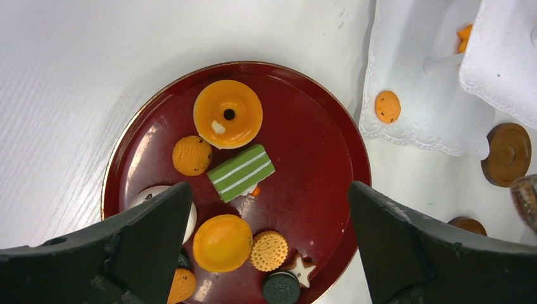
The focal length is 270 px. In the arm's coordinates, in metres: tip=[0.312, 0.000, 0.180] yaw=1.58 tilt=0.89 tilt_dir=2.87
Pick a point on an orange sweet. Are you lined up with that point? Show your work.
Orange sweet: at (228, 110)
Going straight down, the gripper lands at: (228, 165)
Offset right in the picture ≈ 0.001 m
Offset up in the picture ≈ 0.056 m
Picture right, in the arm's axes = (cos(yaw), sin(yaw)) = (cos(1.58), sin(1.58)) = (-0.009, 1.000)
Picture up, in the arm's axes = (-sin(yaw), cos(yaw)) = (-1.000, -0.009)
Move = offset right × picture right + offset up × picture up = 0.001 × (-0.009, 1.000) + 0.056 × (-1.000, -0.009) = (-0.056, 0.000) m
New position = tip + move = (0.312, 0.000) + (-0.056, 0.000) = (0.256, 0.000) m
Length of the move = √((-0.056)² + 0.000²) = 0.056 m
Lined up (within 0.02 m)? 0.056 ≥ 0.02, so no
